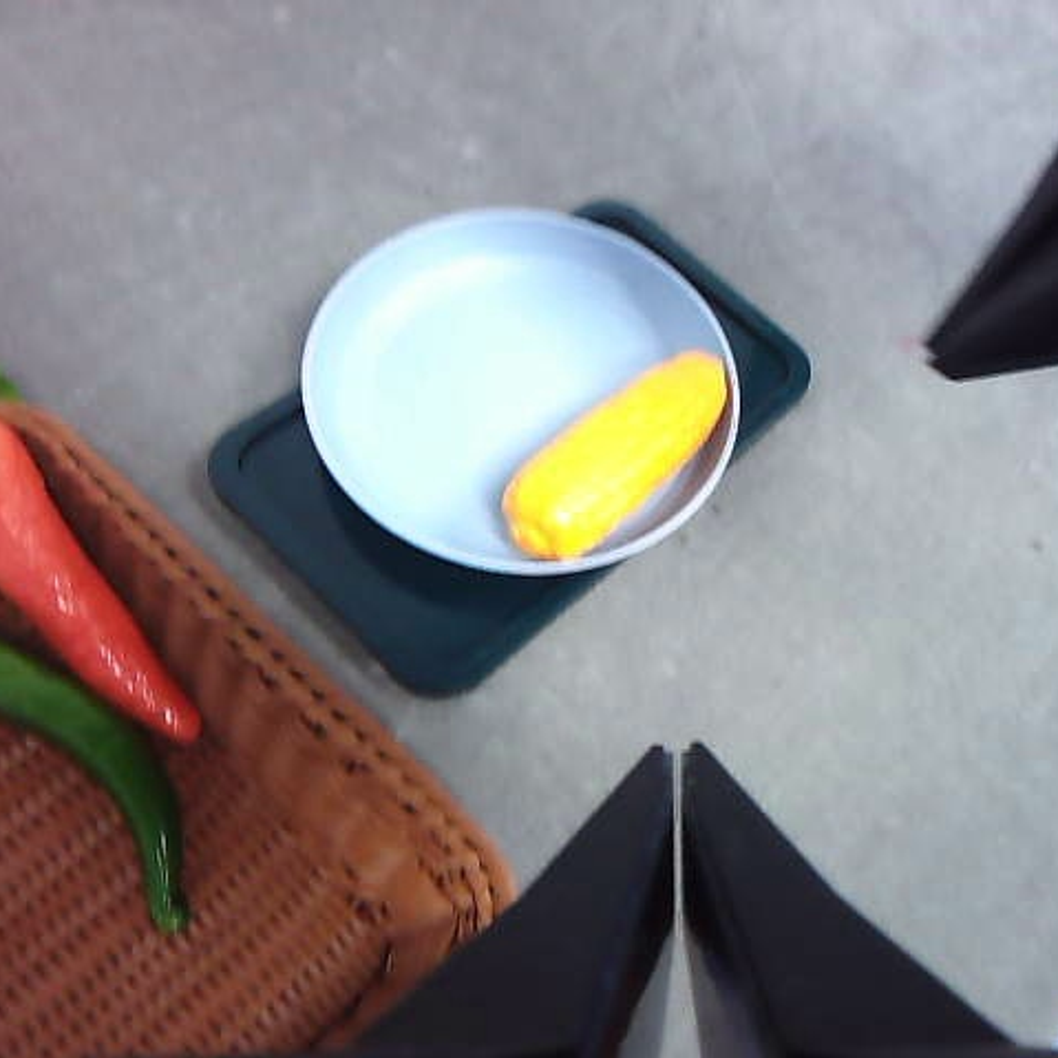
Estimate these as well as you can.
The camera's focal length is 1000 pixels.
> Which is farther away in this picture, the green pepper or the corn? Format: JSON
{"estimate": "corn"}
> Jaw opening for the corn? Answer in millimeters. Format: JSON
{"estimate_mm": 51}
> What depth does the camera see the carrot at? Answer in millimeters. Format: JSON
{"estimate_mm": 378}
